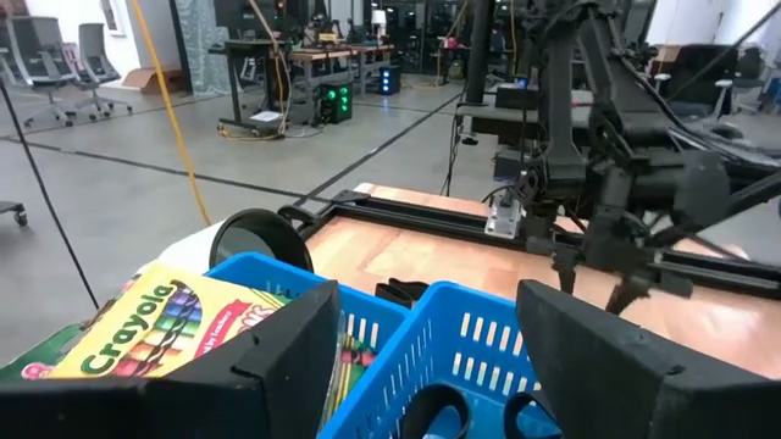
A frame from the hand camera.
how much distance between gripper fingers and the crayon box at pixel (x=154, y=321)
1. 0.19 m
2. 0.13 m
2
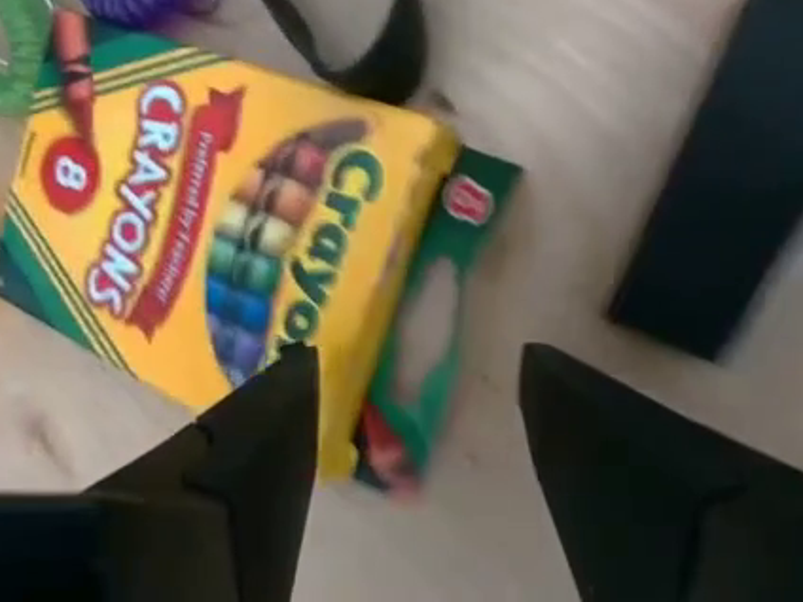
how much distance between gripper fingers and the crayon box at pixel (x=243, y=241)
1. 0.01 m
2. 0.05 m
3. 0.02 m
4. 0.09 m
2
